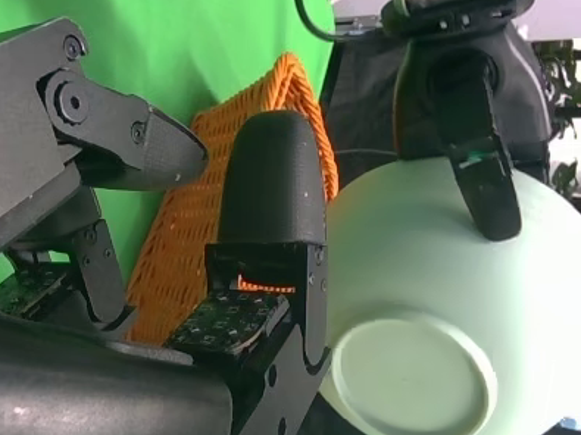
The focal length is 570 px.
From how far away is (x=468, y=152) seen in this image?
0.306 metres

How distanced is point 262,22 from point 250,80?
6.4cm

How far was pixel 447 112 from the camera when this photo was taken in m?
0.324

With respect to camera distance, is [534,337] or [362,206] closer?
[534,337]

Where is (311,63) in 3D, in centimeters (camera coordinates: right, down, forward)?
(2.4, -19.0, 72.4)

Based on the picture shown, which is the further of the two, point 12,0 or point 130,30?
point 130,30

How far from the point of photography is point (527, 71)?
1.136 ft

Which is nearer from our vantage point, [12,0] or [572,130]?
[12,0]

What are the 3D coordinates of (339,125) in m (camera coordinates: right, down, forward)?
(0.093, -0.180, 1.149)

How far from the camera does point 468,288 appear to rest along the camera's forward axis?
12.46 inches

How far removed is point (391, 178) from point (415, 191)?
2.5 cm

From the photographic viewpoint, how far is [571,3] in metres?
2.220

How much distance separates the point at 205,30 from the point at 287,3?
195 millimetres

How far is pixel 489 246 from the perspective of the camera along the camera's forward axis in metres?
0.318

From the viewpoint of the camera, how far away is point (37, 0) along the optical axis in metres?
0.302

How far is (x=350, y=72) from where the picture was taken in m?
1.194

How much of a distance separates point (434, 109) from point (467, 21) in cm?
5.0

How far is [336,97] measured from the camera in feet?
3.860

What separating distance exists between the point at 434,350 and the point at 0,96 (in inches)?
11.09

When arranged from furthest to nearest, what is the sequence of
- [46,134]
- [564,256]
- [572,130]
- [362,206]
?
[572,130]
[362,206]
[564,256]
[46,134]

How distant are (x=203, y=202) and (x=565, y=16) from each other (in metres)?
2.300

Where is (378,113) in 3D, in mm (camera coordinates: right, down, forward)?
(169, -200, 1140)

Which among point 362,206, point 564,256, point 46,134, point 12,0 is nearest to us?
point 46,134
